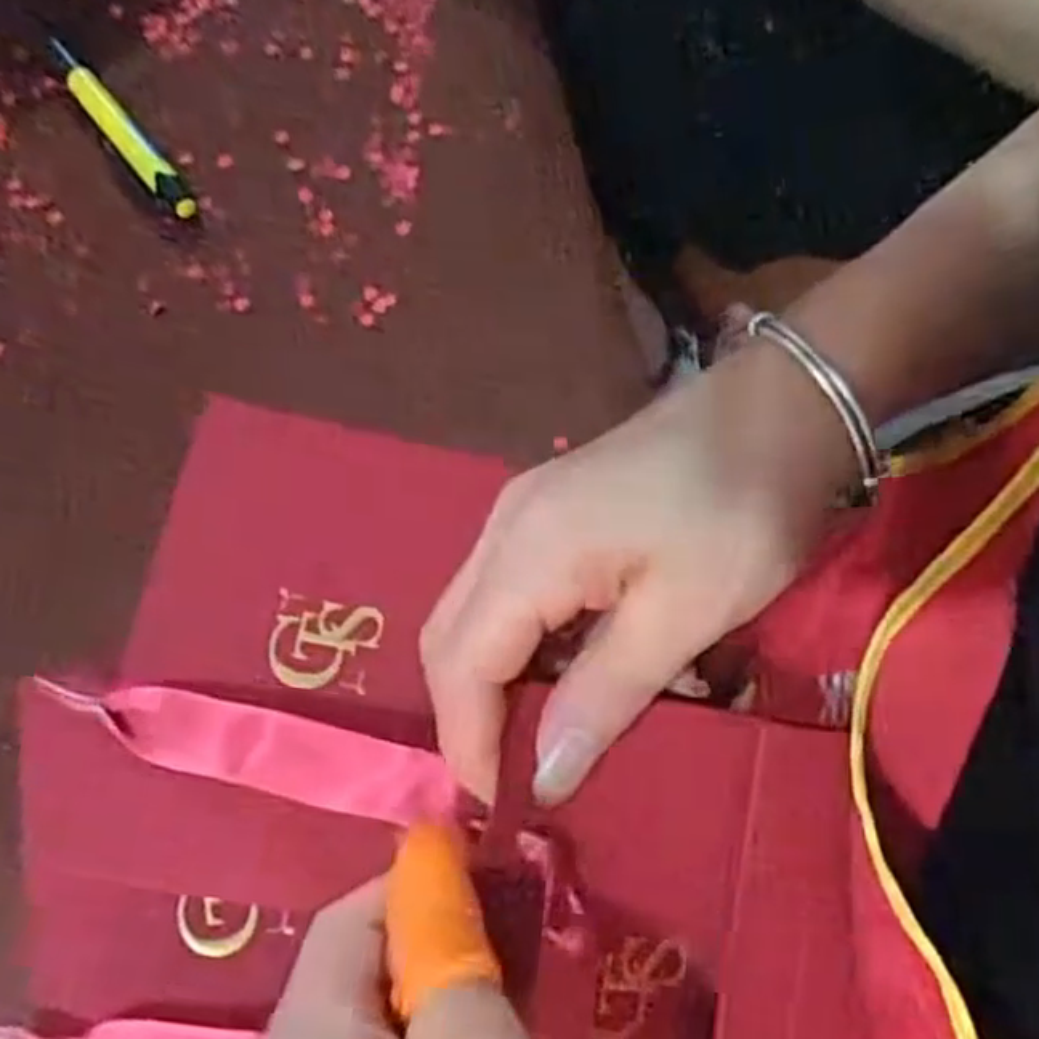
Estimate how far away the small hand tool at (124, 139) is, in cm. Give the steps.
Edge pixels: (50, 46), (196, 216)
Actual size parallel to the image plane ≈ 8.1 cm
Size in the image = √((196 − 50)² + (216 − 46)²) = 224 px
Focal length ≈ 1020 px
Distance from the camera = focal length × actual size / size in the image = 1020 × 8.1 / 224 = 36.9 cm
